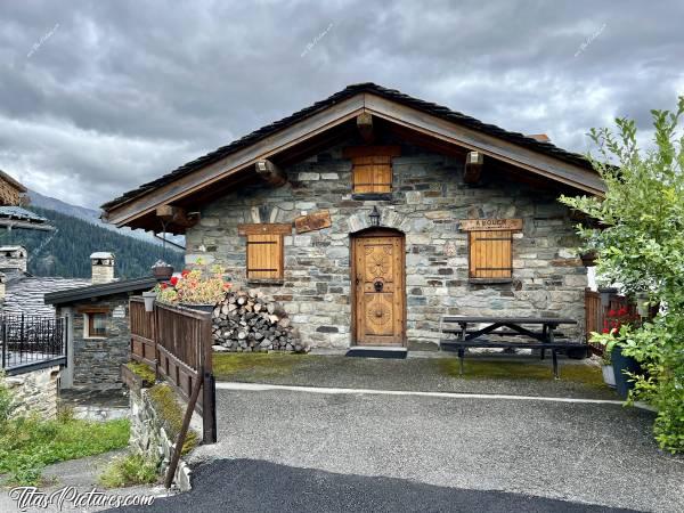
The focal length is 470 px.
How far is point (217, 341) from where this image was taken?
311 inches

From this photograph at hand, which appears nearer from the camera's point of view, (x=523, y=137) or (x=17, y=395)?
(x=523, y=137)

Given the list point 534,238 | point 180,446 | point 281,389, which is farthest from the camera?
point 534,238

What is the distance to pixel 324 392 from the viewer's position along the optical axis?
5273mm

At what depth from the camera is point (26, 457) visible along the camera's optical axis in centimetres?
696

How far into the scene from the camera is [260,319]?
7.91m

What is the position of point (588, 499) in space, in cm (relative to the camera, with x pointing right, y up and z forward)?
(149, -147, 283)

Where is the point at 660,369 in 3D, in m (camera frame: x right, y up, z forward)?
(2.62, -0.93, 3.87)

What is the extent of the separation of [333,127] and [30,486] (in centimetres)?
610

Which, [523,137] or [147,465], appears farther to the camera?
[523,137]

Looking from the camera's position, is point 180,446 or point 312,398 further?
point 312,398

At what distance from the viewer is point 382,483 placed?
3.07m

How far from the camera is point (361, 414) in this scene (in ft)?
14.7

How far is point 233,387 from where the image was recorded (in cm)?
555

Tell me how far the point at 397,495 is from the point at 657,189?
3213mm

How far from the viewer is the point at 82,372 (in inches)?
616

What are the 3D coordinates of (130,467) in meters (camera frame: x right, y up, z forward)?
(-2.03, -2.03, 4.51)

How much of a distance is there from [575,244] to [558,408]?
3.34m

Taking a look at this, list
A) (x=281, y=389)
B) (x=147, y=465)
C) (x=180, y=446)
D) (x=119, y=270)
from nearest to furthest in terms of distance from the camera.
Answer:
1. (x=180, y=446)
2. (x=147, y=465)
3. (x=281, y=389)
4. (x=119, y=270)

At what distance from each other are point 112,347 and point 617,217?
51.1 ft

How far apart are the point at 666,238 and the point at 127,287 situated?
48.8 ft

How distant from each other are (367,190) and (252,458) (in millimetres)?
5149

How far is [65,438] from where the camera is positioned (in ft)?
33.3
